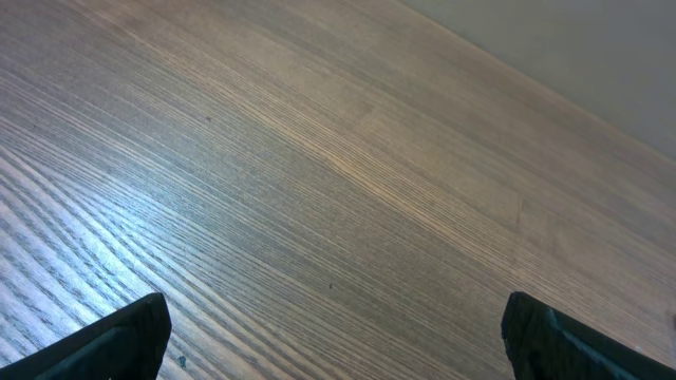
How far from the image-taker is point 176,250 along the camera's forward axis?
0.602 ft

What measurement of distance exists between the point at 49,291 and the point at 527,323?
0.192 meters

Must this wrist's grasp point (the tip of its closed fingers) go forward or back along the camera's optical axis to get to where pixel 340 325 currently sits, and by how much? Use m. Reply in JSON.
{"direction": "forward", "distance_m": 0.093}

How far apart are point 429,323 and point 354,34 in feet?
1.094

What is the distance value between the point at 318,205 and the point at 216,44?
0.185m

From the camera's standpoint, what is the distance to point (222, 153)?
233mm

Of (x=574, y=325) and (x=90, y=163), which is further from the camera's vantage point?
(x=90, y=163)

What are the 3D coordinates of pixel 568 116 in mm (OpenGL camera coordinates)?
(315, 102, -464)

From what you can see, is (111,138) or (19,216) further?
(111,138)

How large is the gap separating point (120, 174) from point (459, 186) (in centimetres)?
25.2

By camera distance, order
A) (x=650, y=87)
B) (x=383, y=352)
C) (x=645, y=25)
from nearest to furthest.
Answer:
(x=383, y=352) → (x=645, y=25) → (x=650, y=87)

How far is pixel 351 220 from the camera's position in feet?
0.772

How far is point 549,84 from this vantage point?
50.5cm

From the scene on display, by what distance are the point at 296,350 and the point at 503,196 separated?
229mm

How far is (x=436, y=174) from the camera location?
0.295 meters

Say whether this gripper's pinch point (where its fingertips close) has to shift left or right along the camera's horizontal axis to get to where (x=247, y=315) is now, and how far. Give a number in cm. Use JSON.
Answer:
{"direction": "left", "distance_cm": 4.6}

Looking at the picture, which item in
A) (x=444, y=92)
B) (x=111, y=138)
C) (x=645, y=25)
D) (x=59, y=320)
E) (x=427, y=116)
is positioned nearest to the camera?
(x=59, y=320)

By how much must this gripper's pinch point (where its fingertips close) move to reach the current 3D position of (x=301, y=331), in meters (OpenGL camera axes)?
(-0.019, -0.041, -0.084)

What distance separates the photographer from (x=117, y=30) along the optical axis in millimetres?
275

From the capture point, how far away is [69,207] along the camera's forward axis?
0.586 feet

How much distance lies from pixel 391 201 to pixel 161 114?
0.175 meters

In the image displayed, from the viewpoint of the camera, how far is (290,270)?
19.8 cm

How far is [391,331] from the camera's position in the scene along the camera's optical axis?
19.6 cm

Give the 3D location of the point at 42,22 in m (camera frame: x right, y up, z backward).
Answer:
(-0.220, 0.125, -0.252)

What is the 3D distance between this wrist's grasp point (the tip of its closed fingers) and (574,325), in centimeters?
5.6

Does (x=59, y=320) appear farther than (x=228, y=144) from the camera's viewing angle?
No

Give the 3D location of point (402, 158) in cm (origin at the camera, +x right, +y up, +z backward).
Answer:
(5.5, 2.7, -29.4)
